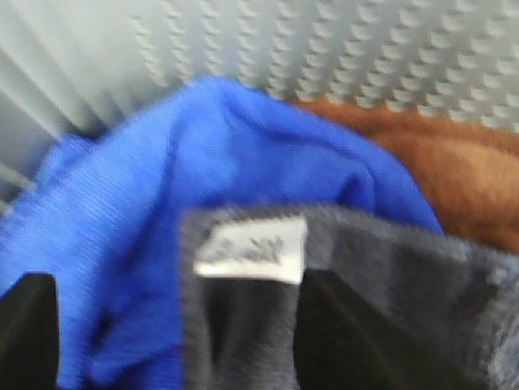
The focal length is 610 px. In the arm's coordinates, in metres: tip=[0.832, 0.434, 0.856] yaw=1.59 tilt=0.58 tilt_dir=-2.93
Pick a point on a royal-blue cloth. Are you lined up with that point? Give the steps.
Royal-blue cloth: pixel (153, 196)
Where the gripper would land: (186, 309)
Error right in the image: about -0.012 m
Error up in the image: about 0.031 m
Image right, in the arm's axes = (cos(yaw), sin(yaw)) = (cos(1.59), sin(1.59)) = (-0.019, 1.000)
Image up, in the arm's axes = (-sin(yaw), cos(yaw)) = (-1.000, -0.019)
Move = error right * image right + error up * image up = -0.012 * (-0.019, 1.000) + 0.031 * (-1.000, -0.019) = (-0.031, -0.013) m
New position = tip + move = (0.832, 0.434) + (-0.031, -0.013) = (0.801, 0.421) m
Length of the move = sqrt((-0.031)^2 + (-0.013)^2) = 0.034 m
Lined up (within 0.02 m)? 0.034 >= 0.02, so no
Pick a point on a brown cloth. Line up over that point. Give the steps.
Brown cloth: pixel (486, 175)
Where the gripper would land: (186, 309)
Error right in the image: about 0.090 m
Error up in the image: about 0.040 m
Image right, in the arm's axes = (cos(yaw), sin(yaw)) = (cos(1.59), sin(1.59)) = (-0.019, 1.000)
Image up, in the arm's axes = (-sin(yaw), cos(yaw)) = (-1.000, -0.019)
Move = error right * image right + error up * image up = 0.090 * (-0.019, 1.000) + 0.040 * (-1.000, -0.019) = (-0.042, 0.089) m
New position = tip + move = (0.832, 0.434) + (-0.042, 0.089) = (0.790, 0.523) m
Length of the move = sqrt((-0.042)^2 + 0.089^2) = 0.098 m
Lined up already (within 0.02 m)? 0.098 >= 0.02, so no
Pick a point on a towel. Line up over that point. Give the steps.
Towel: pixel (449, 312)
Where the gripper would land: (186, 309)
Error right in the image: about 0.064 m
Error up in the image: about 0.000 m
Image right, in the arm's axes = (cos(yaw), sin(yaw)) = (cos(1.59), sin(1.59)) = (-0.019, 1.000)
Image up, in the arm's axes = (-sin(yaw), cos(yaw)) = (-1.000, -0.019)
Move = error right * image right + error up * image up = 0.064 * (-0.019, 1.000) + 0.000 * (-1.000, -0.019) = (-0.001, 0.064) m
New position = tip + move = (0.832, 0.434) + (-0.001, 0.064) = (0.831, 0.498) m
Length of the move = sqrt((-0.001)^2 + 0.064^2) = 0.064 m
Lined up already (within 0.02 m)? 0.064 >= 0.02, so no
